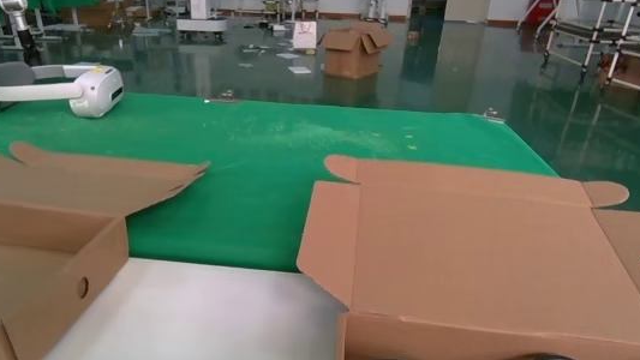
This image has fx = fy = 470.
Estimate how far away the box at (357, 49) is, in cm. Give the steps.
Actual size ≈ 37.6 cm
Edge pixels: (357, 23), (357, 77)
Size in pixels = 77 − 23 = 54 px
Depth = focal length × actual size ÷ size in pixels = 470 × 37.6 ÷ 54 = 327.3 cm
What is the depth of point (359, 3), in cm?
563.4
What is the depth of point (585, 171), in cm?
244.7
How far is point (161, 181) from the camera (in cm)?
60.6
